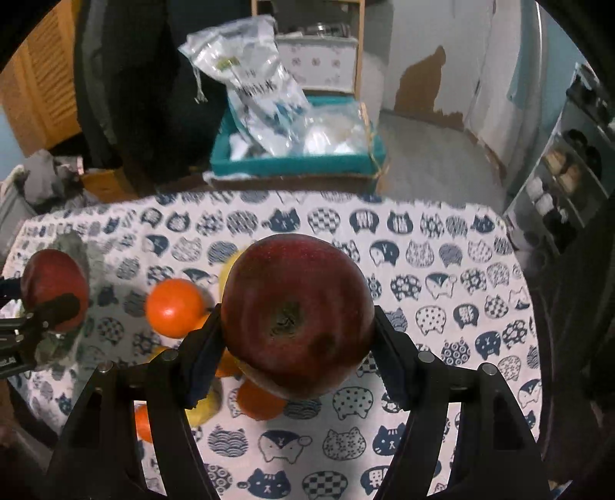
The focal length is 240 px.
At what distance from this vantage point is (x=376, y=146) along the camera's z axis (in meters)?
0.411

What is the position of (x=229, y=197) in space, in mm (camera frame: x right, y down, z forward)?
(-94, -70, 314)

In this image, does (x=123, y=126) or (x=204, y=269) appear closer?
(x=204, y=269)

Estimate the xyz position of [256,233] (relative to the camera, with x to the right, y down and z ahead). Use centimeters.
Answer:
(-5.2, -1.9, 29.8)

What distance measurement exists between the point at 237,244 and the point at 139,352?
183 mm

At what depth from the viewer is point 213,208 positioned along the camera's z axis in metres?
0.311

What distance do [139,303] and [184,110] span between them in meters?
0.491

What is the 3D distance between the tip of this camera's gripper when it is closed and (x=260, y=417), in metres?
0.120

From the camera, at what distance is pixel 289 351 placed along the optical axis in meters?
0.076

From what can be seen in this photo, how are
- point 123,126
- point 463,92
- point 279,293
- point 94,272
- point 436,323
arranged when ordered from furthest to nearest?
1. point 463,92
2. point 123,126
3. point 94,272
4. point 436,323
5. point 279,293

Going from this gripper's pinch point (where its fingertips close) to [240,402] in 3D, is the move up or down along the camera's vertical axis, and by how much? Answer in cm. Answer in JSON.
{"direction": "down", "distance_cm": 9.7}

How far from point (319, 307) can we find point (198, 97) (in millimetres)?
492

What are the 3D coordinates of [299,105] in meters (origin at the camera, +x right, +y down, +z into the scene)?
(0.005, -0.347, 0.500)

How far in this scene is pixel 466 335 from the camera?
0.217 m

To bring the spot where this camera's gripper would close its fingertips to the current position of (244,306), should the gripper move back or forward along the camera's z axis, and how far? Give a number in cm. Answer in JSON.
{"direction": "back", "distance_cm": 4.5}

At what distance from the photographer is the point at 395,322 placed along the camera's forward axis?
241mm

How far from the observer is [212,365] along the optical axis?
0.084 meters

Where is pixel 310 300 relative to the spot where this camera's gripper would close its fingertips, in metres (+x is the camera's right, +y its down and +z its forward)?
(0.003, -0.019, -0.050)

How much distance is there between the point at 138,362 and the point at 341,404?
0.223 m

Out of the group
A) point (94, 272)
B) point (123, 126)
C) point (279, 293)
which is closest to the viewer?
point (279, 293)

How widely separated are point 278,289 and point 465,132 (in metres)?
1.901

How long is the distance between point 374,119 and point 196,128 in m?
0.788

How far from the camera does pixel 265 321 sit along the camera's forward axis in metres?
0.080

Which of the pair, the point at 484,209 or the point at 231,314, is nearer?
the point at 231,314

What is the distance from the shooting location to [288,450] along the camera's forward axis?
162 millimetres

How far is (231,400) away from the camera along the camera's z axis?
0.640 ft

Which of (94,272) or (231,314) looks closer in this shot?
(231,314)
